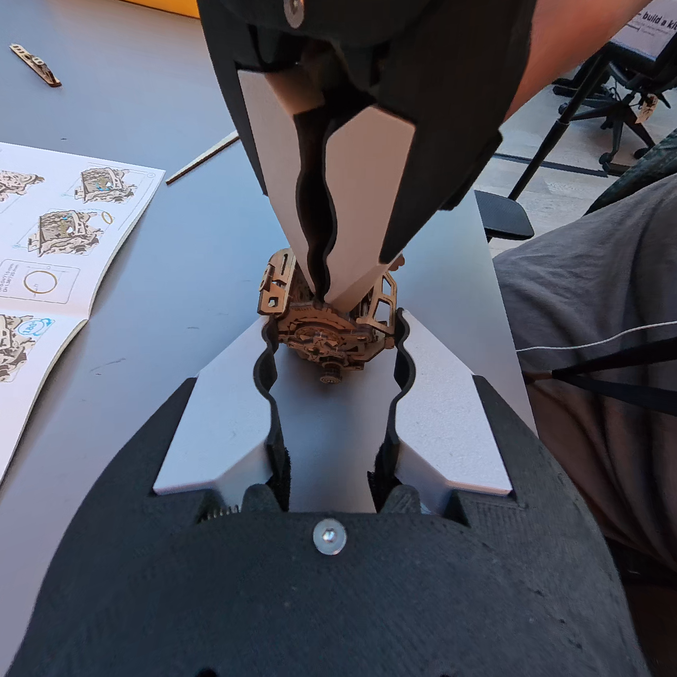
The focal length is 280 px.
<question>Verify: the spot at (224, 665) has smaller depth from the camera than the spot at (66, 263). Write 1 for yes and 0 for no.</question>
<answer>1</answer>
<question>For this image, determine the depth of the spot at (554, 613).</question>
<answer>About 4.2 centimetres</answer>
<question>closer to camera: the spot at (229, 257) or the spot at (335, 45)?</question>
<answer>The spot at (335, 45)</answer>
<question>What's the distance between the spot at (66, 263) and the spot at (335, 45)?</question>
<answer>About 21.3 centimetres</answer>
<question>Which object lies further away from the lens, the spot at (652, 402) or the spot at (19, 61)?</question>
<answer>The spot at (19, 61)</answer>
<question>What's the length of the vector from the spot at (229, 257) to the spot at (652, 402)?</question>
<answer>About 29.5 centimetres</answer>
